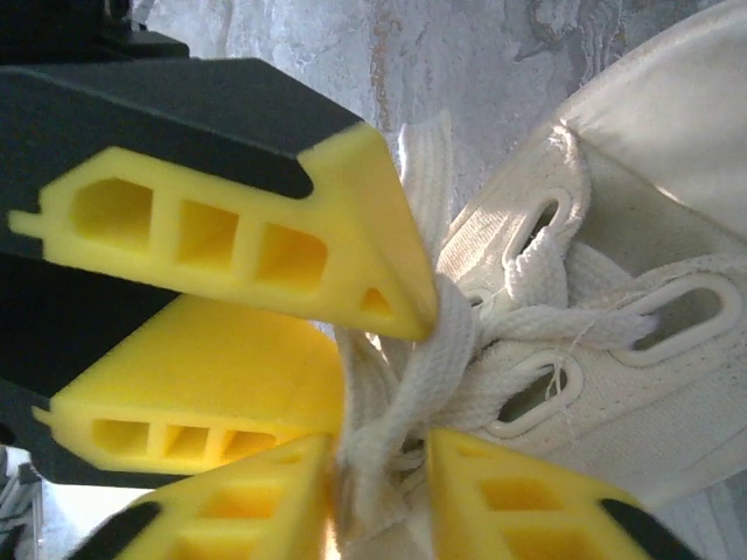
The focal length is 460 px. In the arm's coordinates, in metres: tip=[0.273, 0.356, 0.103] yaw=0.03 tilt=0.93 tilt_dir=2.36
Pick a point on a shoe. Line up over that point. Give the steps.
Shoe: pixel (585, 349)
Going straight down, the gripper lands at: (380, 453)
Error right in the picture: about 0.034 m
Error up in the picture: about 0.020 m
Picture right, in the arm's axes = (cos(yaw), sin(yaw)) = (cos(0.03), sin(0.03)) = (1.000, 0.030)
Picture up, in the arm's axes = (-sin(yaw), cos(yaw)) = (-0.030, 1.000)
Move = error right * picture right + error up * picture up = 0.034 * (1.000, 0.030) + 0.020 * (-0.030, 1.000) = (0.033, 0.021) m
Goal = tip + move = (0.273, 0.356) + (0.033, 0.021) = (0.306, 0.377) m
Distance to move = sqrt(0.033^2 + 0.021^2) = 0.039 m
Lined up to begin with (within 0.02 m)? 0.039 >= 0.02, so no
